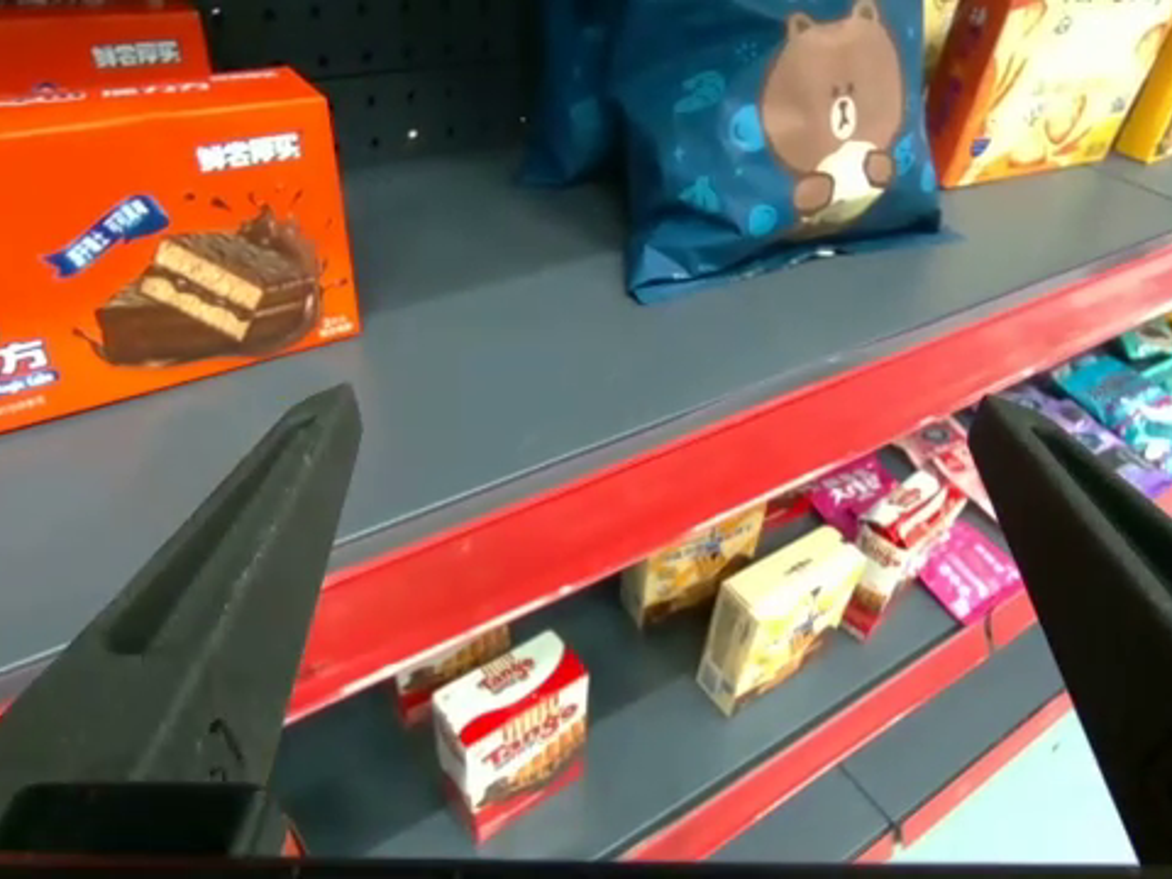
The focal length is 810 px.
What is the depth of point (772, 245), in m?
0.412
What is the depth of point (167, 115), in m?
0.273
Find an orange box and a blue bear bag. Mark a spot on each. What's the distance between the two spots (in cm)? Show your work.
Orange box: pixel (94, 255), depth ~ 28.1 cm
Blue bear bag: pixel (767, 86), depth ~ 37.7 cm
Gap in the image plane ~ 27.2 cm
Depth gap = 37.7 - 28.1 = 9.6 cm
Straight-line distance = sqrt(gap in the image plane**2 + depth gap**2) = sqrt(27.2**2 + 9.6**2) = 28.8 cm
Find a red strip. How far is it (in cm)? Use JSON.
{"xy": [723, 816], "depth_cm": 65.8}
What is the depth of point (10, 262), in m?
0.267
